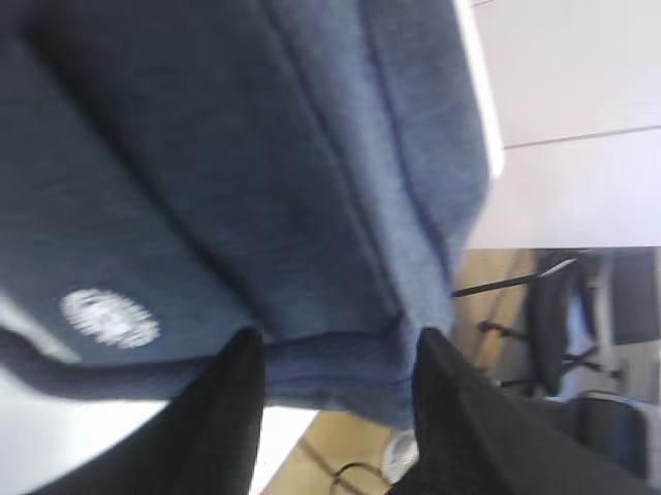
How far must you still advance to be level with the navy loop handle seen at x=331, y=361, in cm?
0.9 cm
